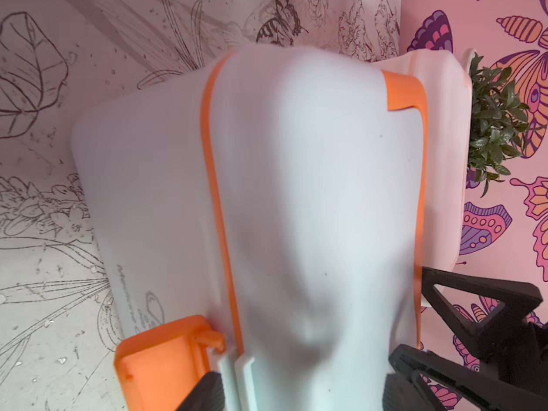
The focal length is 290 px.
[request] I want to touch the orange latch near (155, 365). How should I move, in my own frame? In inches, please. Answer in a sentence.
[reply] In the end effector's own frame, reaching the orange latch near (155, 365) takes a move of 2.0 inches left, 0.1 inches up and 0.2 inches forward.
